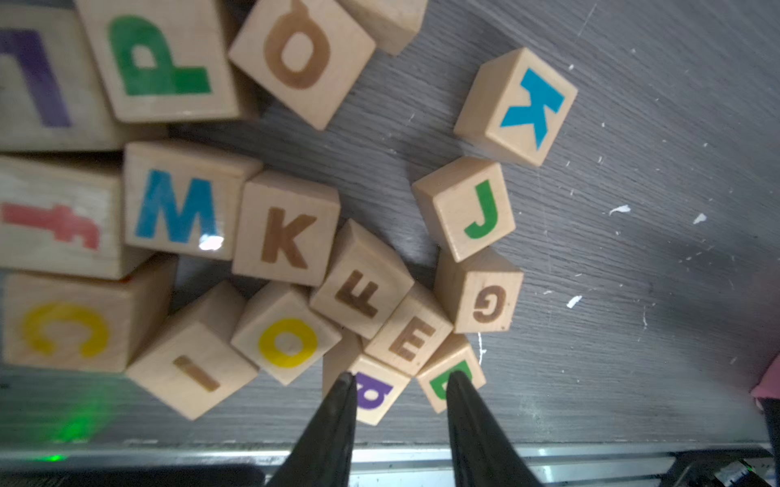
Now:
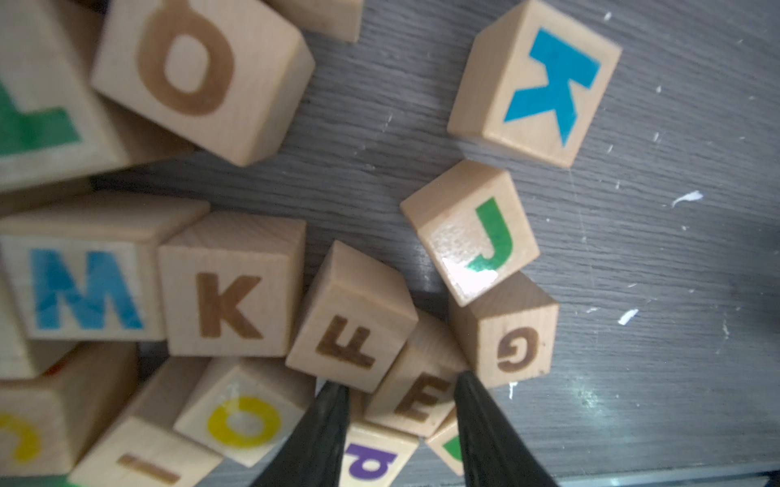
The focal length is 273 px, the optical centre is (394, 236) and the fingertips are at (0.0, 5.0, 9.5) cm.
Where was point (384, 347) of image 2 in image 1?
[386, 301]
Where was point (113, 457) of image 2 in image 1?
[171, 358]
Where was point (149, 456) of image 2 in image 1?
[201, 361]
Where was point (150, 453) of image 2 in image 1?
[203, 358]
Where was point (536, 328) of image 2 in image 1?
[505, 289]
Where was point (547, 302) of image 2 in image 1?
[516, 270]
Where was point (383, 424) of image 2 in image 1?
[380, 359]
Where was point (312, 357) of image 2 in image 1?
[331, 302]
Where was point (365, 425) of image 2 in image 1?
[368, 357]
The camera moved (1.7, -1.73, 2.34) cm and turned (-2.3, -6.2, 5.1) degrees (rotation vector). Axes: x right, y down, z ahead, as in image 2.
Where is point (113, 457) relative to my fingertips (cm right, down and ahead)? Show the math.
Match in image 1: (171, 358)
Lens distortion: small
Without the rotation = (171, 358) rotated by (2.3, 6.2, -5.1) degrees = (229, 353)
Disparity in x = 229 − 113 = 116 px
Pixels from centre = 229 − 394 = -165 px
Depth = (focal length × move right − pixels from centre × move ahead) / disparity = (273 × 1.7 − (-165) × 2.34) / 116 = (464.1 − (-386.1)) / 116 = 850.2 / 116 = 7.3 cm
Right of the camera ≈ -7.6 cm
Down from the camera ≈ 5.6 cm
Offset = (right, down, depth) − fingertips = (-7.6, 5.6, 7.3) − (0.0, 5.0, 9.5) = (-7.6, 0.6, -2.2) cm
Between the fingers? no
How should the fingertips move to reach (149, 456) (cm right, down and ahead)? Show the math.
Match in image 1: (201, 361)
Lens distortion: small
Without the rotation = (201, 361) rotated by (2.3, 6.2, -5.1) degrees = (255, 355)
Disparity in x = 255 − 149 = 106 px
Pixels from centre = 255 − 394 = -139 px
Depth = (focal length × move right − pixels from centre × move ahead) / disparity = (273 × 1.7 − (-139) × 2.34) / 106 = (464.1 − (-325.26)) / 106 = 789.36 / 106 = 7.4 cm
Right of the camera ≈ -6.7 cm
Down from the camera ≈ 5.6 cm
Offset = (right, down, depth) − fingertips = (-6.7, 5.6, 7.4) − (0.0, 5.0, 9.5) = (-6.7, 0.6, -2.1) cm
Between the fingers? no
